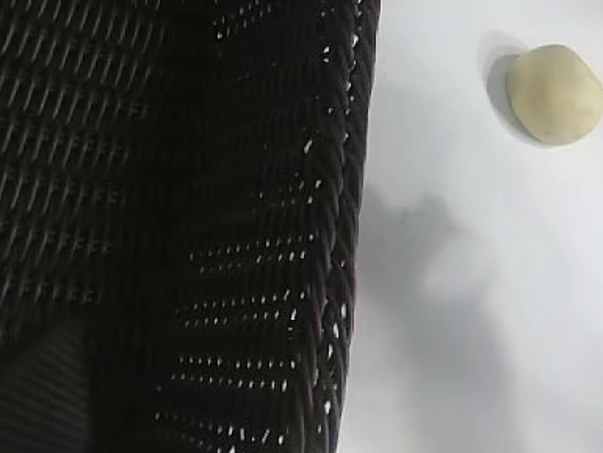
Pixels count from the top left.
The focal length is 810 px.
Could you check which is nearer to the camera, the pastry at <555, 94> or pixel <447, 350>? pixel <447, 350>
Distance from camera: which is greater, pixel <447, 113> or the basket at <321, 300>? pixel <447, 113>
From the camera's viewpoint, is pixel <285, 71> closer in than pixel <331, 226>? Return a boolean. false
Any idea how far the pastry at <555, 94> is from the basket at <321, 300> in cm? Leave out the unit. 36.6
